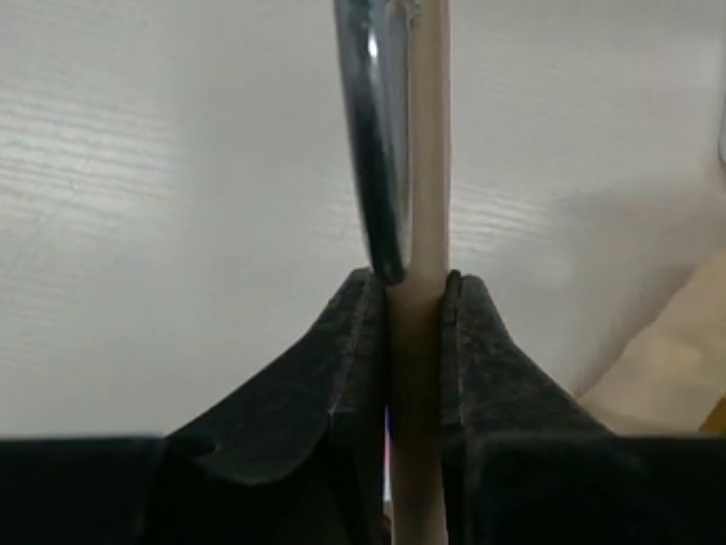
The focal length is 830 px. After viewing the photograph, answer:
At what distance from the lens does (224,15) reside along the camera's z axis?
14.15 inches

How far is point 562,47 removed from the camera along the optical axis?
40.6 cm

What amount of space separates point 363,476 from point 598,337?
0.334m

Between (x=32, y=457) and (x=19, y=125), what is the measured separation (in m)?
0.332

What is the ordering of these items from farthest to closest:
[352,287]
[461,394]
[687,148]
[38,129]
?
[687,148]
[38,129]
[352,287]
[461,394]

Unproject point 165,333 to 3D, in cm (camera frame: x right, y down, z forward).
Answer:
(-8.1, 2.4, 35.5)

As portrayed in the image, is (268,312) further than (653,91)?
No

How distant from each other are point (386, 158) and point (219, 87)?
26.5 cm

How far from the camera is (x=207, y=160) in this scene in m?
0.358

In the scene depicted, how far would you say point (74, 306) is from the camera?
0.345m

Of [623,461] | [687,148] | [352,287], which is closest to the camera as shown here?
[623,461]

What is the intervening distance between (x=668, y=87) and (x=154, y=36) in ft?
0.863

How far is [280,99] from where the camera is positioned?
36.7 centimetres

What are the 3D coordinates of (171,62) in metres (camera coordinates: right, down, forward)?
(-0.081, -0.090, 0.354)

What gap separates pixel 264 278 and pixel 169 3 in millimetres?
125

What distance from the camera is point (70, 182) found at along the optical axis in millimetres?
344

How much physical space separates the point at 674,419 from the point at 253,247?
0.684 ft

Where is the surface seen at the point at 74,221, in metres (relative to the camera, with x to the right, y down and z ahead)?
(-0.115, -0.021, 0.345)

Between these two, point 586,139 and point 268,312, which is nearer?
point 268,312

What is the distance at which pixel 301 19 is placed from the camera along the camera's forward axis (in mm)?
369

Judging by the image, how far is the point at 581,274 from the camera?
1.344 ft

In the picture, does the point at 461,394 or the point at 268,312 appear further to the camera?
the point at 268,312

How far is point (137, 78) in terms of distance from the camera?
0.350 metres
